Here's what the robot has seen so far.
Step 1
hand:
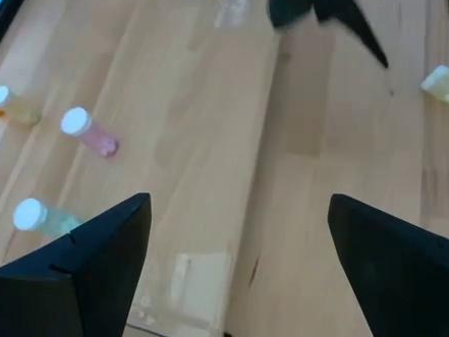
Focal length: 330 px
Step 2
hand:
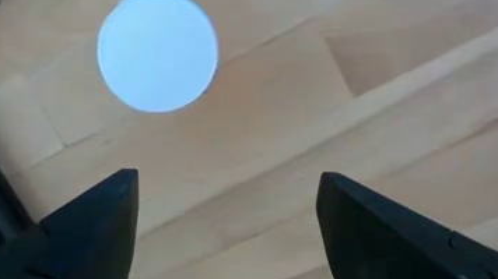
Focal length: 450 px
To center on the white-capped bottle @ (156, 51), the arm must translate left.
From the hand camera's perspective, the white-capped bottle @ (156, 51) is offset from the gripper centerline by 2 cm up.
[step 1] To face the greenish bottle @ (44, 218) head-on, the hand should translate 15 cm to the left and 9 cm down.
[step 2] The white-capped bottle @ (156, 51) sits 17 cm from the camera.
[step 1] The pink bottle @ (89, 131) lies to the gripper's left.
